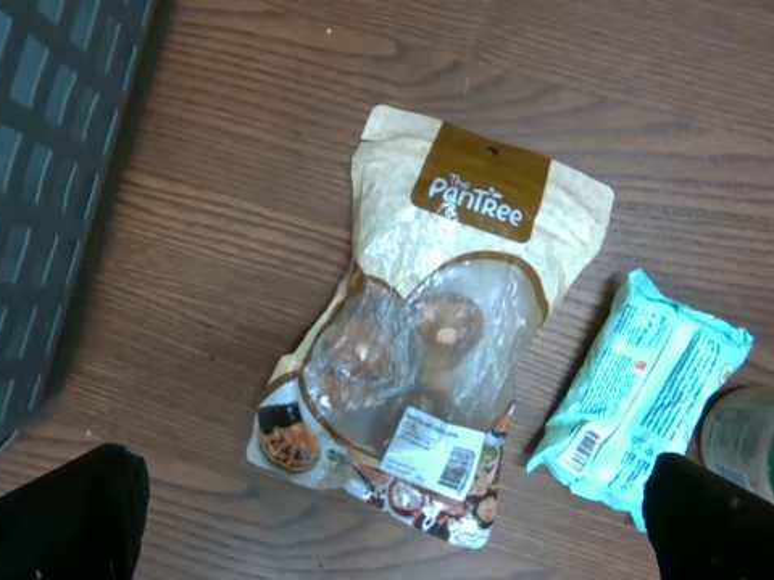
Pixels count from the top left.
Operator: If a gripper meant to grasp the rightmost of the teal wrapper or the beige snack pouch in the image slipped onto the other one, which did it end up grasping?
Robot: The beige snack pouch.
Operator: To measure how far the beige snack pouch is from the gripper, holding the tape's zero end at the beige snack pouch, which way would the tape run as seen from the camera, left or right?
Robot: Left.
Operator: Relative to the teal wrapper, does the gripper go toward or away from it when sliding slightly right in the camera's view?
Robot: Toward.
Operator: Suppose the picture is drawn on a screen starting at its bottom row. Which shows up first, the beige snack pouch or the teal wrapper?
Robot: The teal wrapper.
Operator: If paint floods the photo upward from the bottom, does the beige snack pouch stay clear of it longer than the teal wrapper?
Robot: Yes.
